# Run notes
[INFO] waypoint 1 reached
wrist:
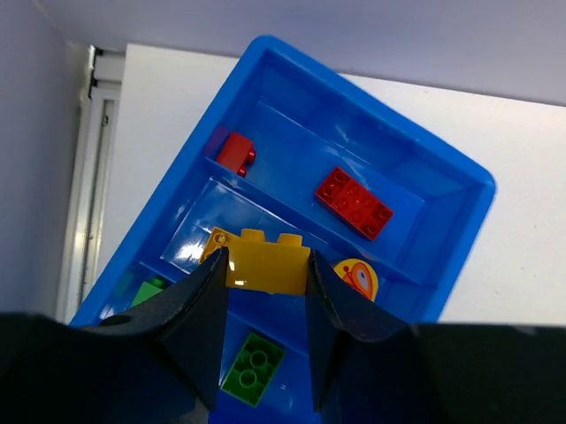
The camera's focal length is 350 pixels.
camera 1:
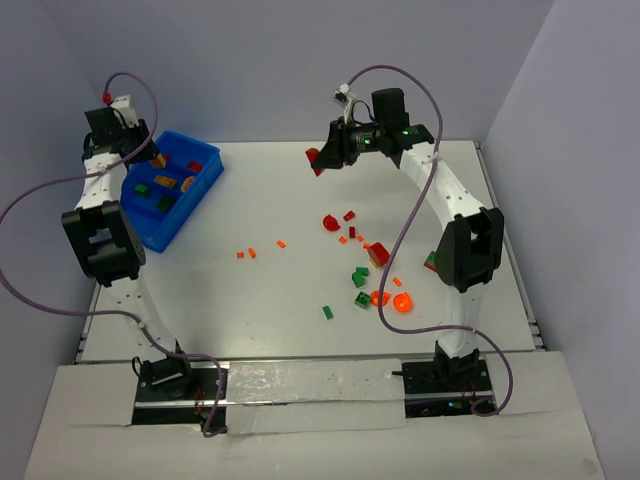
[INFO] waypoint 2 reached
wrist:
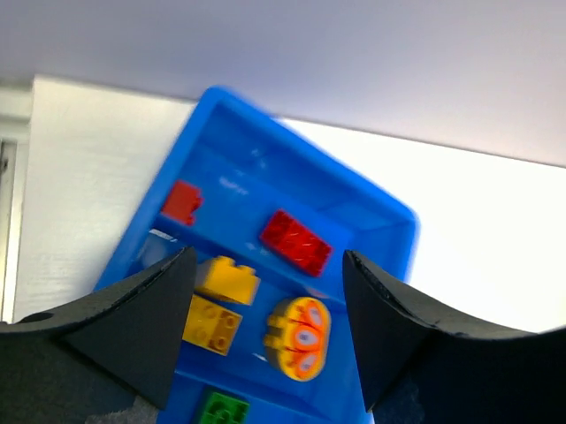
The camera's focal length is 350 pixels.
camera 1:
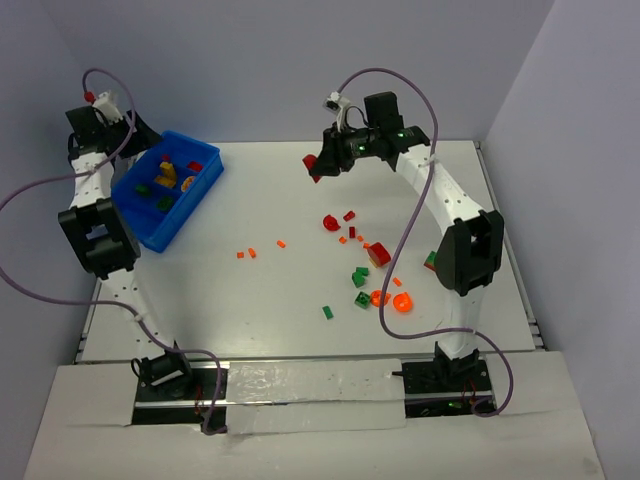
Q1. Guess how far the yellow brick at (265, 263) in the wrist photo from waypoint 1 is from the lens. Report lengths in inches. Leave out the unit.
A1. 5

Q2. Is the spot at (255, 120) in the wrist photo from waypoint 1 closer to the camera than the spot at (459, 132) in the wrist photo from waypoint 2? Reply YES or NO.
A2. YES

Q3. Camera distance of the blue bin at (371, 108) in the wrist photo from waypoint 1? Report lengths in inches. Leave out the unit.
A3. 9

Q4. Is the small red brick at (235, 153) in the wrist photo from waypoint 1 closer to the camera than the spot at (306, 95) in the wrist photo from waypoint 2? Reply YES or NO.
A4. YES

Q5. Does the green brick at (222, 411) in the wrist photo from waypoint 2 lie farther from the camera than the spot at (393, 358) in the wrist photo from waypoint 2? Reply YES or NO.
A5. YES

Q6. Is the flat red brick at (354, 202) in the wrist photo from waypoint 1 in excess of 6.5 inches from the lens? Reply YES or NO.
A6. YES

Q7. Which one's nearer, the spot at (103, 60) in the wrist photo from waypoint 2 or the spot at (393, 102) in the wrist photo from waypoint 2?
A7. spot at (103, 60) in the wrist photo from waypoint 2

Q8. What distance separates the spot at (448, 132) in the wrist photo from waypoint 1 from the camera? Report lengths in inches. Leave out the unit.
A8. 13

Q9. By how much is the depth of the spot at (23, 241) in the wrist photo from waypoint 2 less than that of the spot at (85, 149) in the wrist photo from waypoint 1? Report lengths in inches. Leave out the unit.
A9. 3

